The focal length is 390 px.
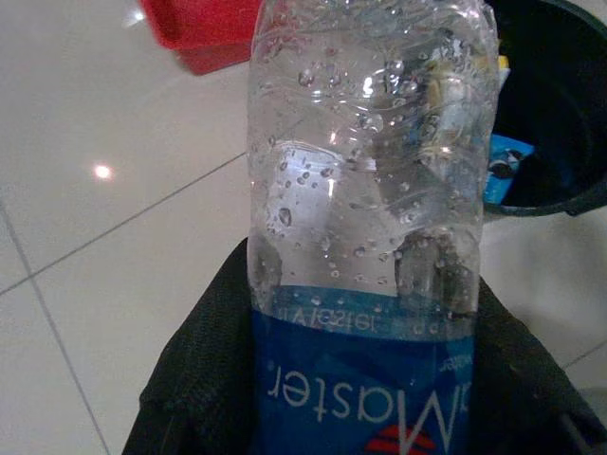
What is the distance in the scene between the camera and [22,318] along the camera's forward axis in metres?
0.644

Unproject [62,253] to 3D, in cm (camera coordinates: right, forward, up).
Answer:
(-41.9, 66.1, -4.3)

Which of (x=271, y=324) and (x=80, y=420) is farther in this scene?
(x=80, y=420)

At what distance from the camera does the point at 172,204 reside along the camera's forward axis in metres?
0.657

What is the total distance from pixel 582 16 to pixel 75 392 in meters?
0.858

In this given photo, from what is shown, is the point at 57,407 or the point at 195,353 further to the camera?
the point at 57,407

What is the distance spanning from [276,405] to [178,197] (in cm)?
63.7

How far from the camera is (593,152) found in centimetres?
44.1

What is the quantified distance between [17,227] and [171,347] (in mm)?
772

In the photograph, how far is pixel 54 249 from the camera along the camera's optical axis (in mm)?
662

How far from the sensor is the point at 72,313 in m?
0.641

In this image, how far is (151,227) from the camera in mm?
655

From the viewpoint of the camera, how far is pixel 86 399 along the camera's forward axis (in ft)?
2.011

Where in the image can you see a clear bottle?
(369, 217)

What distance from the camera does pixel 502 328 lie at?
67 mm

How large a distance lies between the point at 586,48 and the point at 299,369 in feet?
1.767

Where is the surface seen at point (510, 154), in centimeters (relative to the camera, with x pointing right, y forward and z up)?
(30.7, 56.8, 11.1)
